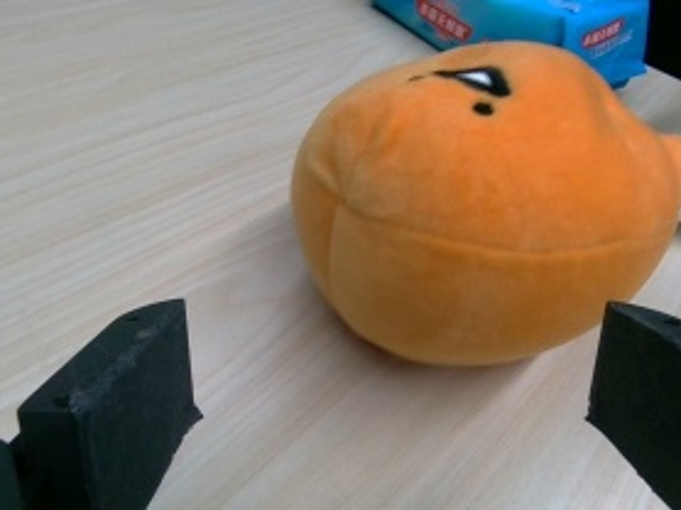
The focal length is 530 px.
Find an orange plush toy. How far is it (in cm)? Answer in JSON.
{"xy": [491, 192], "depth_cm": 13.9}
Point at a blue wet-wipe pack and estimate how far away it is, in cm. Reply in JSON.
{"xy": [598, 28], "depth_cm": 35.5}
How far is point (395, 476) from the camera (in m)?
0.180
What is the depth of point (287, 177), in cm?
28.0
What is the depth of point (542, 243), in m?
0.144
